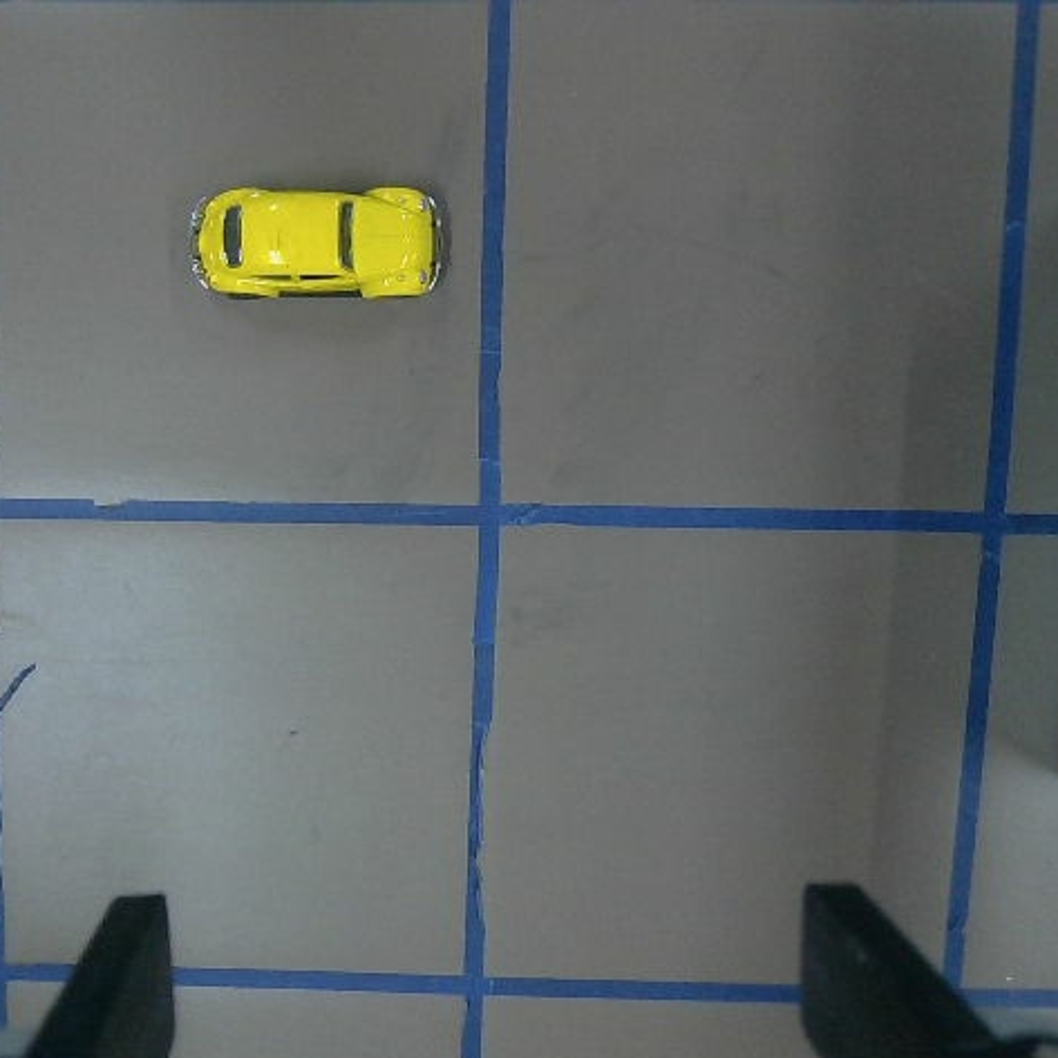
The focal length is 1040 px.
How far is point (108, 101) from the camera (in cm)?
48.3
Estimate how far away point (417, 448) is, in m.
0.498
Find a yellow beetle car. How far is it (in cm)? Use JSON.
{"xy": [267, 244], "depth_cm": 45.2}
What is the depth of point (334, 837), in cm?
52.3
